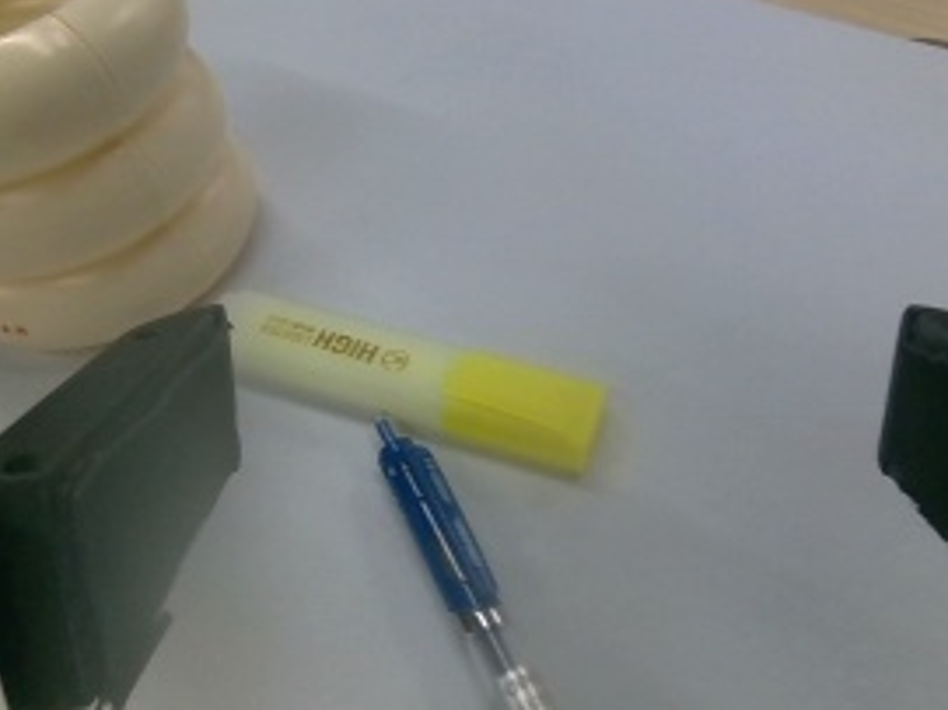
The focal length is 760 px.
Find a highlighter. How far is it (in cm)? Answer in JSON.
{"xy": [414, 379], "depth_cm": 20.3}
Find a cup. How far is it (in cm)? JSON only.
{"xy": [12, 134], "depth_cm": 17.7}
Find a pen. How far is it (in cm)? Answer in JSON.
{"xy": [449, 543], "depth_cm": 17.4}
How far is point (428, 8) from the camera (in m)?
0.362
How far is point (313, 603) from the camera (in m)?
0.179
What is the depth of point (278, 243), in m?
0.264
